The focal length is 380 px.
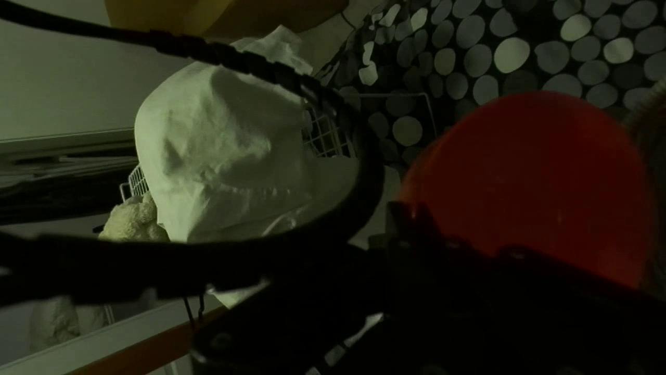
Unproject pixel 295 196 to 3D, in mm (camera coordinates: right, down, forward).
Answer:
(-45, 9, 421)

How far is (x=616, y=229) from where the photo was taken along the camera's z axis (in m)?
0.18

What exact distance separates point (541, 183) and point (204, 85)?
32.1 cm

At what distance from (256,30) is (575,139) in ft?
5.97

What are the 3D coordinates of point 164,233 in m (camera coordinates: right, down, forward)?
(-0.300, 0.077, 0.666)

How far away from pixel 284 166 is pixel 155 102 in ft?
0.50

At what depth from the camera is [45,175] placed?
1.88 m

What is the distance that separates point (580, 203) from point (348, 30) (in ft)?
5.94

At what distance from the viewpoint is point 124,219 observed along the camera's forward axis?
643mm

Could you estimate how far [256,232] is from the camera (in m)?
0.41

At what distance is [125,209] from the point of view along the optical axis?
0.65 metres

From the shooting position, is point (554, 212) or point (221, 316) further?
point (554, 212)

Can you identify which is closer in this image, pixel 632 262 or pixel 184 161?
pixel 632 262

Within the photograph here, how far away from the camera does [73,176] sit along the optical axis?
1.91m

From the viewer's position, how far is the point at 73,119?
5.358 ft

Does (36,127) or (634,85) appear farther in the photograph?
(36,127)

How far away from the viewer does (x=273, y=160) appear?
0.42 m
